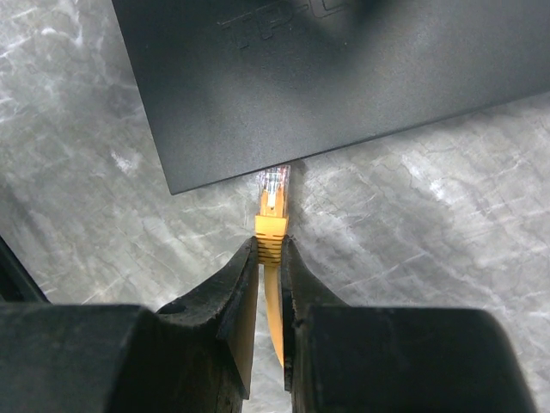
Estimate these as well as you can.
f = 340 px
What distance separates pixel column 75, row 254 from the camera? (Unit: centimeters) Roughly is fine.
Approximately 19 centimeters.
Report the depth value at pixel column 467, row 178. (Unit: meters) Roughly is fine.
Approximately 0.13 meters.
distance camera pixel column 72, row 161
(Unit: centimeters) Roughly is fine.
Approximately 18 centimeters.
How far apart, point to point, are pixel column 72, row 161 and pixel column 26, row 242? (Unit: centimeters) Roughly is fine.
Approximately 6 centimeters.
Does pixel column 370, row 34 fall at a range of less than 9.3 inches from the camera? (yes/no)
Yes.
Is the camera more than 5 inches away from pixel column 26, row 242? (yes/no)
Yes.
